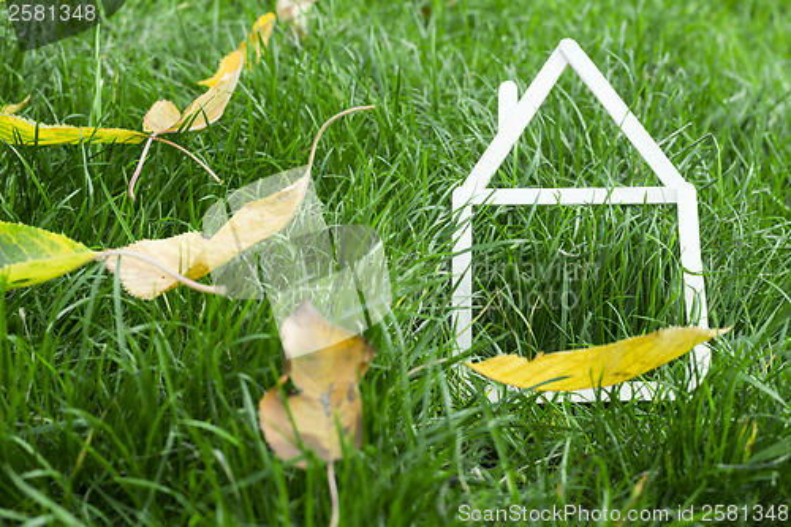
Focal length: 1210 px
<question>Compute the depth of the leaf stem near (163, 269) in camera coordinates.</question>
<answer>0.489 m.</answer>
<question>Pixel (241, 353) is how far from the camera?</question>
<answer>0.506 m.</answer>
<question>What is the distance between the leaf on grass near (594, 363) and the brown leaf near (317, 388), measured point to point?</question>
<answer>0.121 m.</answer>
